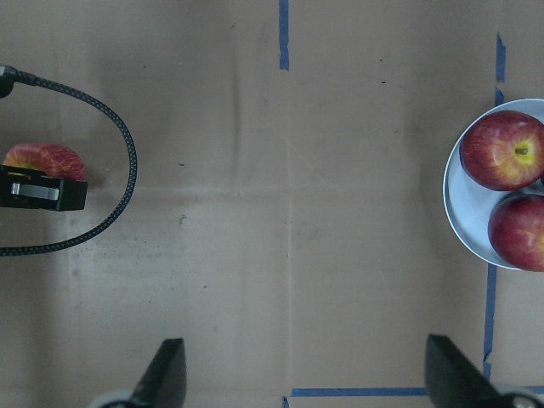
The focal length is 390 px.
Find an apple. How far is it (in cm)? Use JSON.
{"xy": [501, 149], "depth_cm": 36.0}
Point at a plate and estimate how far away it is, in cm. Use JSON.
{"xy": [469, 203], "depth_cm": 42.7}
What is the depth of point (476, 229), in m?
0.429
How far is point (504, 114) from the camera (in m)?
0.371
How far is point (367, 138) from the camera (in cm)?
43.1
